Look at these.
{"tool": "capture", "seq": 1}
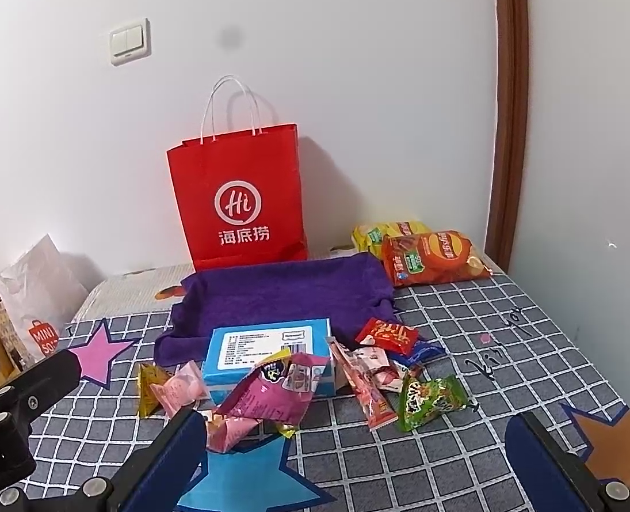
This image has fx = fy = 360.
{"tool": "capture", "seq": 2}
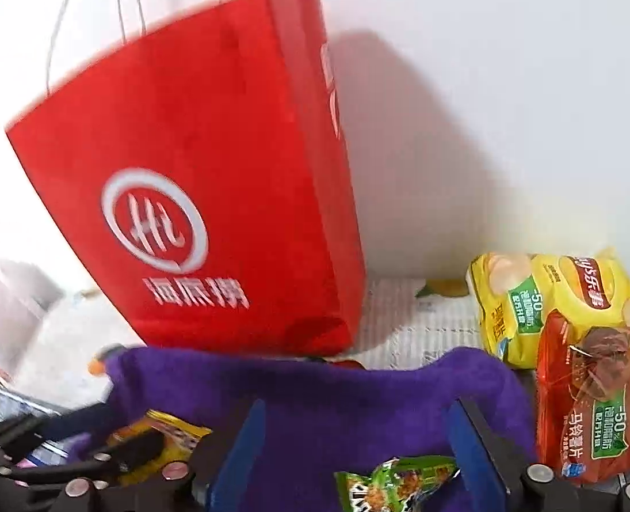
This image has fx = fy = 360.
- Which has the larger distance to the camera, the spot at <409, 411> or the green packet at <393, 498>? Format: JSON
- {"value": "spot at <409, 411>"}
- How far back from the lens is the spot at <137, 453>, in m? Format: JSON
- {"value_m": 0.153}
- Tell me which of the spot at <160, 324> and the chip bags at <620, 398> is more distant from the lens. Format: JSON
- {"value": "spot at <160, 324>"}
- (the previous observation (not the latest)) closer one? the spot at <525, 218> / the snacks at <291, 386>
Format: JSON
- {"value": "snacks at <291, 386>"}
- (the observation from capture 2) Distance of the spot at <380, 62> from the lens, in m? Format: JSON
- {"value_m": 0.244}
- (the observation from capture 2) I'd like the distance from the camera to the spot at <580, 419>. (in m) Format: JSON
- {"value_m": 0.155}
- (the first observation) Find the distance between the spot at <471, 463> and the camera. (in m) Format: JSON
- {"value_m": 0.288}
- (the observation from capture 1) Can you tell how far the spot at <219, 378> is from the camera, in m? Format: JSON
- {"value_m": 0.383}
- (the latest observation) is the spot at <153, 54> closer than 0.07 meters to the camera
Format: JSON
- {"value": false}
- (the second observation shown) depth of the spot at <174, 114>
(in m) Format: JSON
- {"value_m": 0.165}
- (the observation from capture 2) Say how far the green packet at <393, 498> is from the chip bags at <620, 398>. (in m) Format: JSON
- {"value_m": 0.161}
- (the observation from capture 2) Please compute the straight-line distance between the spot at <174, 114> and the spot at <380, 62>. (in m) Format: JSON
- {"value_m": 0.162}
